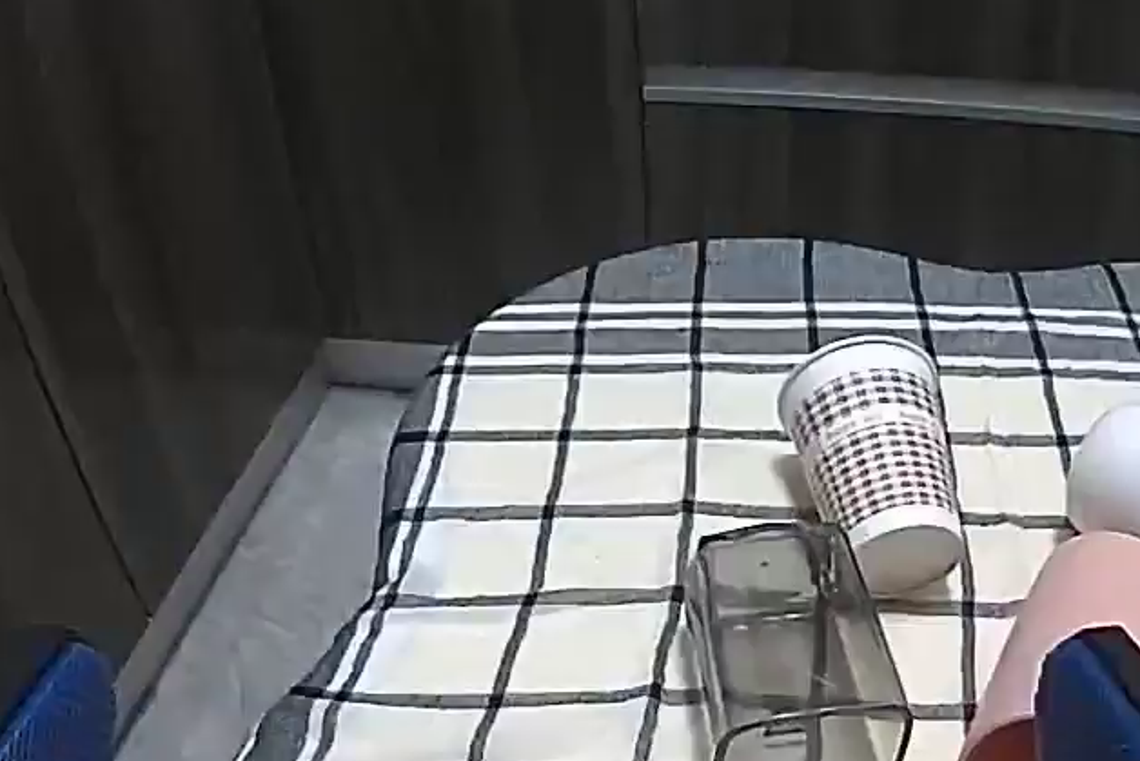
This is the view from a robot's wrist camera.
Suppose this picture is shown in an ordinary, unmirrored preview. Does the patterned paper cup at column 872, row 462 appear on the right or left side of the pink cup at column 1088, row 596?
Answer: left
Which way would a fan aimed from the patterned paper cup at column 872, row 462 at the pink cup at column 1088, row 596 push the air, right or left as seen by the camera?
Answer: right
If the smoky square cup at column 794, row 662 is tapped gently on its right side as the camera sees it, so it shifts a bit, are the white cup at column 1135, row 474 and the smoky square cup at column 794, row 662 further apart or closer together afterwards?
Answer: further apart
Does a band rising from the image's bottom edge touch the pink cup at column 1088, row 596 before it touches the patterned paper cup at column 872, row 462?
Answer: yes
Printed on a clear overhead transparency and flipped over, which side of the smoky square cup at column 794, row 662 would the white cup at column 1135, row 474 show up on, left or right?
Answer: left
